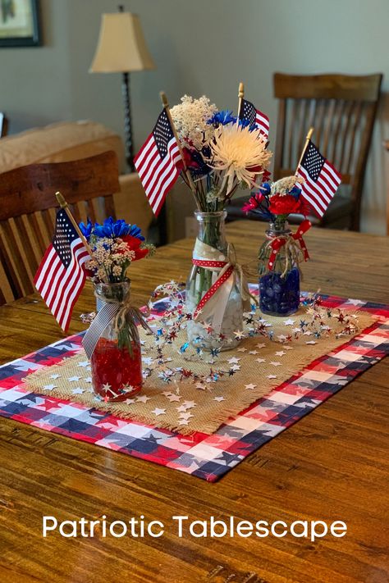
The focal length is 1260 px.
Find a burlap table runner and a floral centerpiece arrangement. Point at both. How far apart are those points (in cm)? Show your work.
Burlap table runner: pixel (192, 394), depth ≈ 171.4 cm
Floral centerpiece arrangement: pixel (212, 189), depth ≈ 178.3 cm
Difference in the image plane ≈ 28.7 cm
Depth difference = 178.3 - 171.4 = 6.9 cm
Total distance = sqrt(difference in the image plane^2 + depth difference^2) = sqrt(28.7^2 + 6.9^2) = 29.5 cm
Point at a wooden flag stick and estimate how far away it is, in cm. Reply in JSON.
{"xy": [179, 145], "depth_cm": 177.8}
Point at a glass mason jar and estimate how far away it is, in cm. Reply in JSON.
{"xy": [207, 281], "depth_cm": 183.0}
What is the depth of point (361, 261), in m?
2.368
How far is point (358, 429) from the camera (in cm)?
161.7
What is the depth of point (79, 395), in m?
1.721
